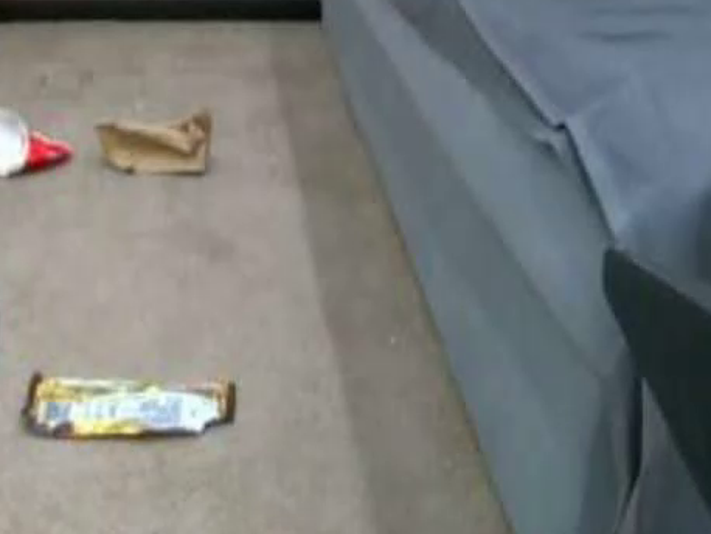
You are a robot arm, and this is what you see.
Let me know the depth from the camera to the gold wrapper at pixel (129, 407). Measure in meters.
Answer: approximately 0.740 meters
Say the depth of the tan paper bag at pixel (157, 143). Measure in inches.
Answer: approximately 45.6 inches
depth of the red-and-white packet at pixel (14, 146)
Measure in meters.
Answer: approximately 1.123 meters
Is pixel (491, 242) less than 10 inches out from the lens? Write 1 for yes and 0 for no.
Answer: 0
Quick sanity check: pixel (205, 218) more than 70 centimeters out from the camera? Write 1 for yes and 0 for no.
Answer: 1
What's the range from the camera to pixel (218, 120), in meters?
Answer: approximately 1.349 meters
